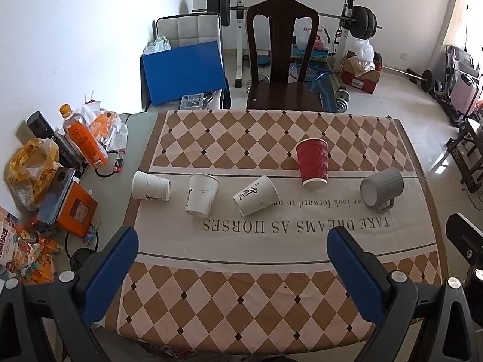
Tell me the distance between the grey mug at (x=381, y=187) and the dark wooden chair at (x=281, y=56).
1.044 metres

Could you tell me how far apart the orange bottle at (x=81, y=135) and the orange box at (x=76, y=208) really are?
0.193 metres

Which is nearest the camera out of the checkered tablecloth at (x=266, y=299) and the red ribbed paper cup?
The checkered tablecloth

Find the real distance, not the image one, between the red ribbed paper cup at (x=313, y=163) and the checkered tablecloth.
0.334 metres

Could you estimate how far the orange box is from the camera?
0.476 metres

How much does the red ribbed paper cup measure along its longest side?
0.127 metres

